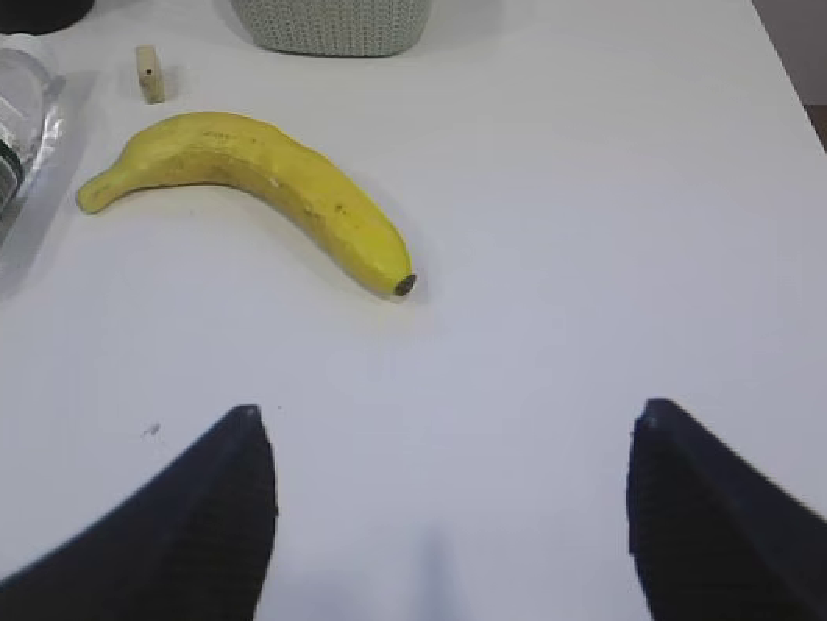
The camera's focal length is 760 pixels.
**Question:** What lateral correction lines the TCP up with the bottle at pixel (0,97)? I need it in cm.
**Answer:** left: 23.7

**Question:** In gripper-forward terms, how far away is the bottle from the tips? I need it in cm. Leave out the unit.
**Answer:** 32.6

**Question:** how far are the fingertips from the banana? I need it in cm. Leave out the unit.
**Answer:** 33.6

